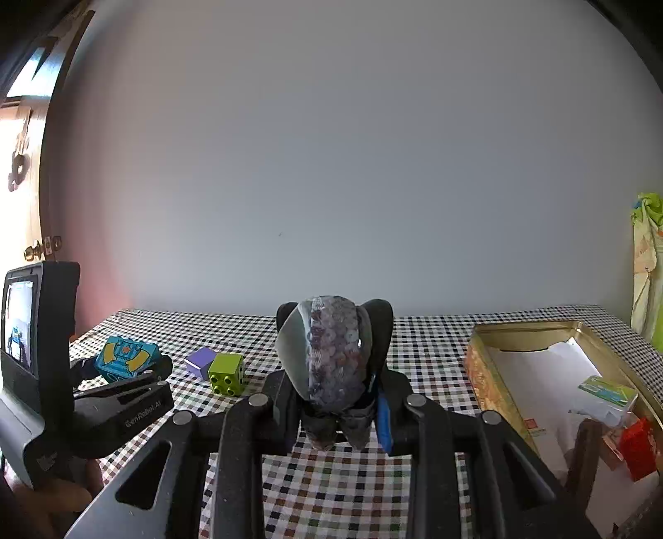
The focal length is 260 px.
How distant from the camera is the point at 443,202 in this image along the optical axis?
0.358 metres

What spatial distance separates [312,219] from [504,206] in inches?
12.66

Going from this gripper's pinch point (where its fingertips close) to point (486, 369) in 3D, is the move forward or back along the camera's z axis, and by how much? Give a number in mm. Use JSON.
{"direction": "forward", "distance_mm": 81}

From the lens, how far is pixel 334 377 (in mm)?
79

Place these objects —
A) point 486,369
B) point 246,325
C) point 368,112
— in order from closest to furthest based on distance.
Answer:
point 486,369 < point 368,112 < point 246,325

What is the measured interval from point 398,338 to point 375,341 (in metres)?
0.283

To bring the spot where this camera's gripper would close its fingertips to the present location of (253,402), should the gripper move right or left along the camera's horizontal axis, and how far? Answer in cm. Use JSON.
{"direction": "left", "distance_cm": 2.7}

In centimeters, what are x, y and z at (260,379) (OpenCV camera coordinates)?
(-8.7, 11.0, 27.8)

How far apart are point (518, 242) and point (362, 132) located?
12.67 inches

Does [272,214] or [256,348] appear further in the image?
[272,214]

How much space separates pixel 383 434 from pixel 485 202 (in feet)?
1.323

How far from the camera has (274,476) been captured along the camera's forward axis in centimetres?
15.6

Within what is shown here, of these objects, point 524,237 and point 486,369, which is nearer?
point 486,369

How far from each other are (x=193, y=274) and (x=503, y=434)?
19.83 inches

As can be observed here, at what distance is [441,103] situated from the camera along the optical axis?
303 millimetres

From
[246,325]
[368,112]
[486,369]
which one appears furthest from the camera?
[246,325]

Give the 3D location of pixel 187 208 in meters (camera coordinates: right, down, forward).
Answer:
(-0.268, -0.140, 0.399)

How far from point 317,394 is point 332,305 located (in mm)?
31

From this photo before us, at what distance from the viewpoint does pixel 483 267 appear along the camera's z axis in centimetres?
38.3

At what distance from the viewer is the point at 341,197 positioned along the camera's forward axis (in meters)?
0.373

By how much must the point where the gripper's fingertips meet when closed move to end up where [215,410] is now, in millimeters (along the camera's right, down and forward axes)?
(-125, 94, 95)

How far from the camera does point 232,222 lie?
0.401m

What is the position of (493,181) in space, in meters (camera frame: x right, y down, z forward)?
(0.260, -0.169, 0.334)

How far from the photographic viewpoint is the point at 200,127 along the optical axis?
1.145 feet

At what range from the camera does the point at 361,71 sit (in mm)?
299

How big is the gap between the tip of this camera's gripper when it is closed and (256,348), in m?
0.246
